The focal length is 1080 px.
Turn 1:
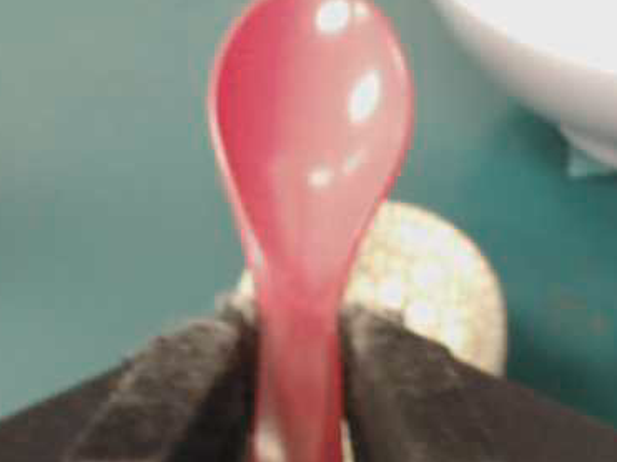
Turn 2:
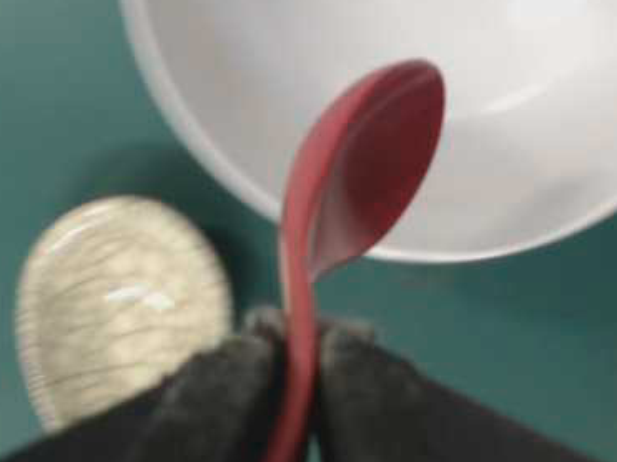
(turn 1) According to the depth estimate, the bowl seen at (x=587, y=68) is 24.0 centimetres from the camera.
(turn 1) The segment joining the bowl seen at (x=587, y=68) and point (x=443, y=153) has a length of 8.6 centimetres.
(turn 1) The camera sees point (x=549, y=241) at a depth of 29.6 centimetres.
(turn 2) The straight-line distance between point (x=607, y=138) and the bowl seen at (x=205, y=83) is 10.7 centimetres.
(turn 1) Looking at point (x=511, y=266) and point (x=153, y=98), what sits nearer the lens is point (x=511, y=266).
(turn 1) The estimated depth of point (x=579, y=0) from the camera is 34.0 centimetres.
